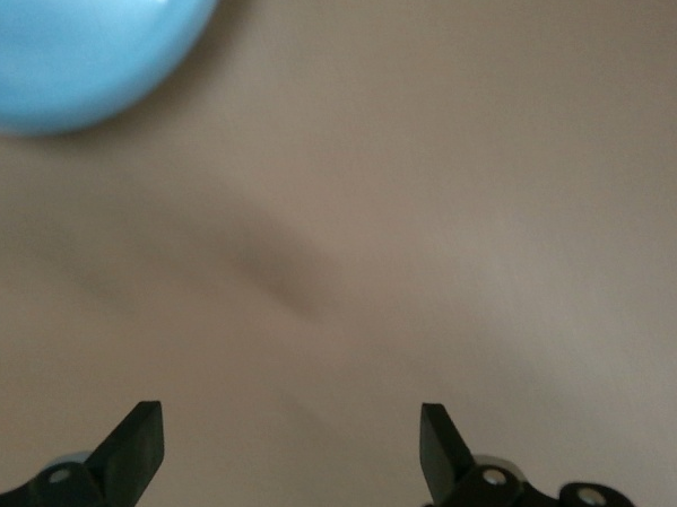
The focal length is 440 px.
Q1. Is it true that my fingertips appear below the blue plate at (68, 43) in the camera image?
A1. Yep.

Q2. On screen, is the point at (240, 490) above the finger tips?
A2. Nope.

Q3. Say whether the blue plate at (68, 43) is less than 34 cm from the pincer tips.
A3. Yep.

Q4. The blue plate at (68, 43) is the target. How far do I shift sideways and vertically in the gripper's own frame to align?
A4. Left 10.6 cm, up 16.0 cm.

